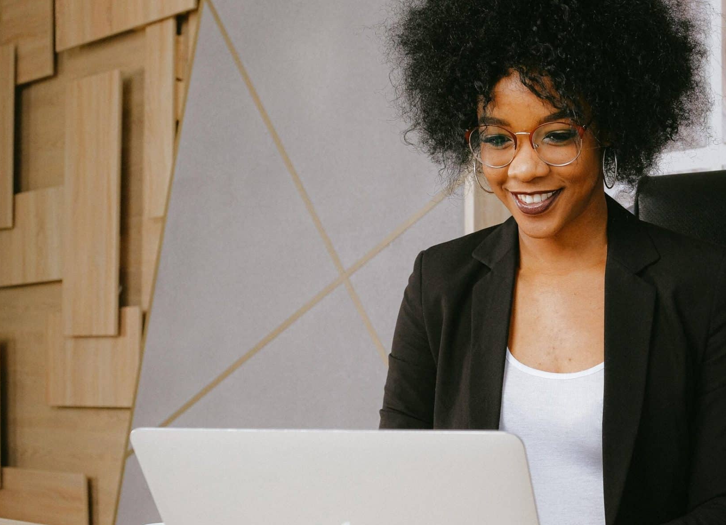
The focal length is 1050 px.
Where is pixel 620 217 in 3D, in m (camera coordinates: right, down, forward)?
(0.40, -0.07, 1.61)

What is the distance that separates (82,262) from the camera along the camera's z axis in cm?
357

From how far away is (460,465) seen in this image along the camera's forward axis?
0.75 metres

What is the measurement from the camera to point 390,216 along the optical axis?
2691mm

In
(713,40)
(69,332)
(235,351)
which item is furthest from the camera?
(69,332)

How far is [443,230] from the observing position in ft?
8.48

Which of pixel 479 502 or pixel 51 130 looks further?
pixel 51 130

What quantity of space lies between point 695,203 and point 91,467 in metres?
2.52

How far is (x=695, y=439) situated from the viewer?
4.76 feet

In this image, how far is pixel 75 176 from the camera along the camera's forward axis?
143 inches

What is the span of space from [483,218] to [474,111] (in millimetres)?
880

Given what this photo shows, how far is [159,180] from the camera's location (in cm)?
331

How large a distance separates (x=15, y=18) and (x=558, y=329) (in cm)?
297

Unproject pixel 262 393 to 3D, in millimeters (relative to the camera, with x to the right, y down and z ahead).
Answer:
(-277, 362, 2913)

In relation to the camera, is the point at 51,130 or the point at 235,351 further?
the point at 51,130

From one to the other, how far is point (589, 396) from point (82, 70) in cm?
268

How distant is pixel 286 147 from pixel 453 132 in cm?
126

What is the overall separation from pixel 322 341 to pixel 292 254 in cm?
26

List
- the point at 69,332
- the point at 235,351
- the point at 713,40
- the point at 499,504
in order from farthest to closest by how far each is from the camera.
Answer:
1. the point at 69,332
2. the point at 235,351
3. the point at 713,40
4. the point at 499,504

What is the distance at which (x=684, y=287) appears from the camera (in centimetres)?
147

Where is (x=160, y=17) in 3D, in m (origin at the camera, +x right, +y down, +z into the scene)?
(-0.62, -0.75, 3.32)

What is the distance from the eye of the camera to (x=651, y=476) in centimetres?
144

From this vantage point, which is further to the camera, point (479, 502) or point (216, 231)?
point (216, 231)
